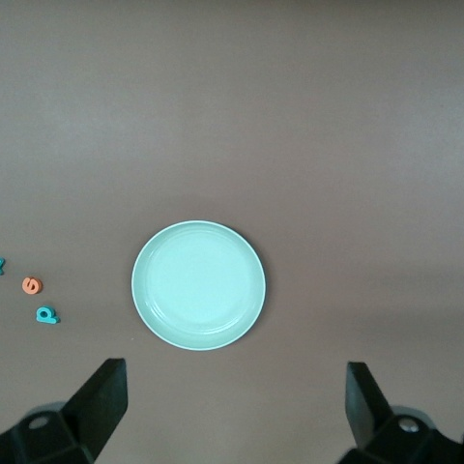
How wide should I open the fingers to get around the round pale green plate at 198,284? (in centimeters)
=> 20.0
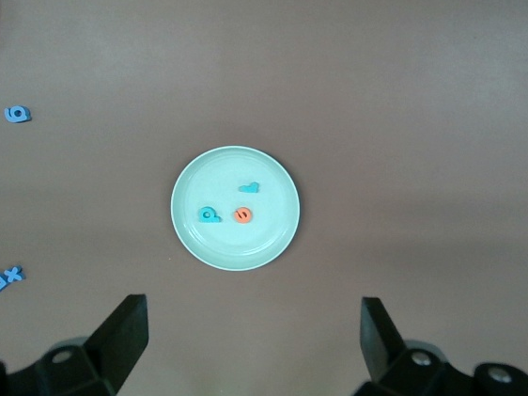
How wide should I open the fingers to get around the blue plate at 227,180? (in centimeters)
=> 19.8
